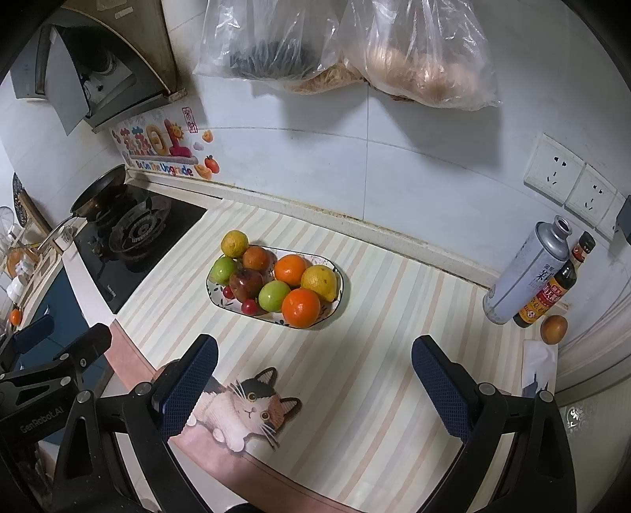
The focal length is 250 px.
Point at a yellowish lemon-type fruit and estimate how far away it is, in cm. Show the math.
Pixel: (320, 282)
Edges: (304, 271), (338, 291)
Size in pixels = √((338 - 304)² + (291 - 271)²) = 39 px
Actual size ≈ 6.9 cm
Distance from the camera = focal length · actual size / size in pixels = 250 · 6.9 / 39 = 44.2 cm
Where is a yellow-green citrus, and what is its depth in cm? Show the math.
Pixel: (235, 243)
Edges: (228, 257), (241, 231)
Size in pixels = √((241 - 228)² + (257 - 231)²) = 29 px
Actual size ≈ 5.6 cm
Distance from the camera = focal length · actual size / size in pixels = 250 · 5.6 / 29 = 48.3 cm
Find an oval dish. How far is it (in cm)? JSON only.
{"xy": [334, 302], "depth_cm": 42.4}
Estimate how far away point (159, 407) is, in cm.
6.0
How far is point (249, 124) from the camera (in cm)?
44.4
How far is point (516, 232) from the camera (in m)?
0.318
